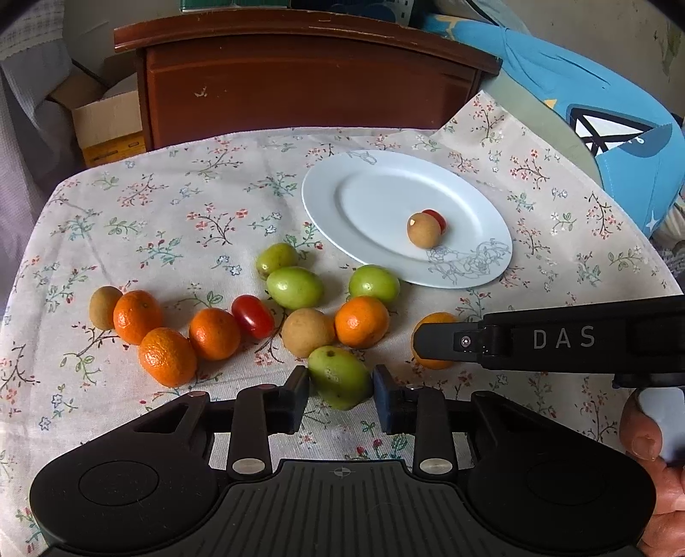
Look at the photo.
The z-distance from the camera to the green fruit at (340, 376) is 14.1 cm.
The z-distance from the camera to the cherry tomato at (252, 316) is 17.9 cm.
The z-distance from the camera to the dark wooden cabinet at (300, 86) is 31.3 cm.
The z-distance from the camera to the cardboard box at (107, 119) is 32.2 cm.
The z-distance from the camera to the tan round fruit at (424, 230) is 24.3 cm.
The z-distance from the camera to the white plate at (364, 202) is 28.7 cm.
